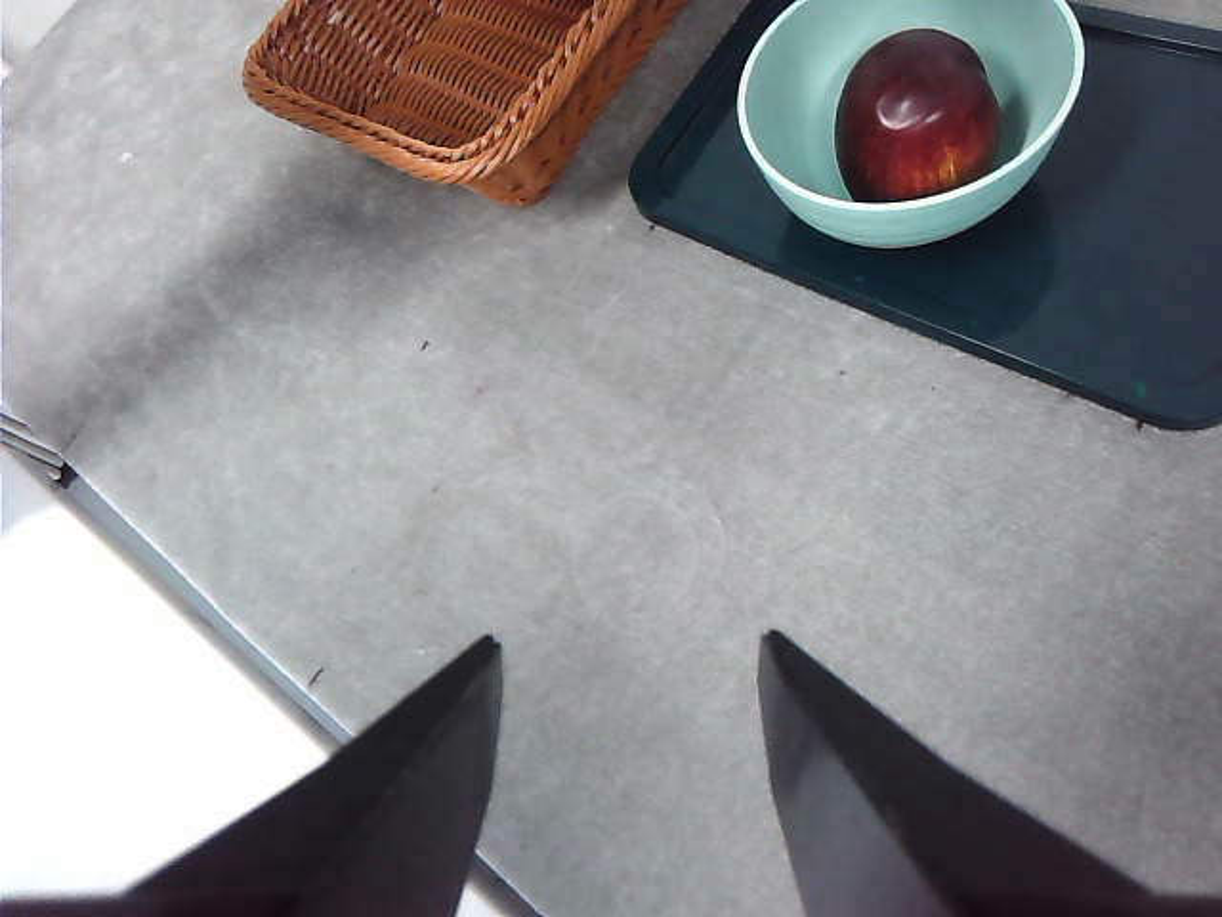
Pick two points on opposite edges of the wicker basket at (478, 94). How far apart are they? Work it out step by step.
Physical size ≈ 17.4 cm
Edges: (254, 102), (606, 102)
Apparent size = 606 − 254 = 352 px
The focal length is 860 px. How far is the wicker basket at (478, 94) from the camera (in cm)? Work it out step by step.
Depth = focal length × physical size ÷ apparent size = 860 × 17.4 ÷ 352 = 42.5 cm
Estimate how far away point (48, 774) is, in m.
0.38
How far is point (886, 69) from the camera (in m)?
0.32
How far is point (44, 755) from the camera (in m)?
0.39
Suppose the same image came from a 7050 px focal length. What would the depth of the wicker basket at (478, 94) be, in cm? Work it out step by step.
Depth = focal length × physical size ÷ apparent size = 7050 × 17.4 ÷ 352 = 348.5 cm
